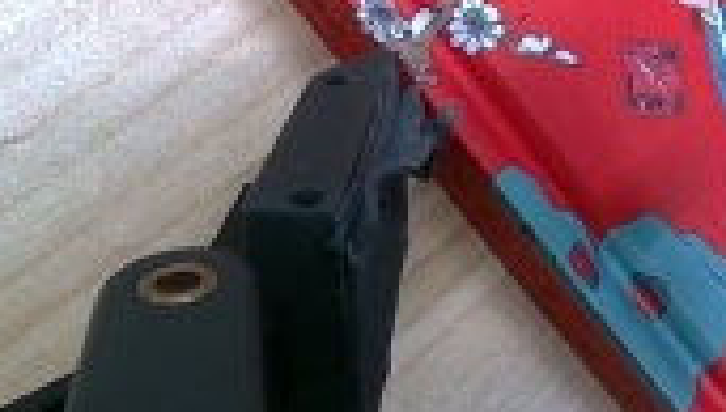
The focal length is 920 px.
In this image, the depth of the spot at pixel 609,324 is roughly 10.0 centimeters.
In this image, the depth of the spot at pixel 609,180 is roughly 10.1 centimeters.
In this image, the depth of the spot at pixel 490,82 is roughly 9.8 centimeters.
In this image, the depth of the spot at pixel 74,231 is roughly 9.9 centimeters.
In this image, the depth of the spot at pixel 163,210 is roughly 10.3 centimeters.
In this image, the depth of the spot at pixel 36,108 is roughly 10.0 centimeters.
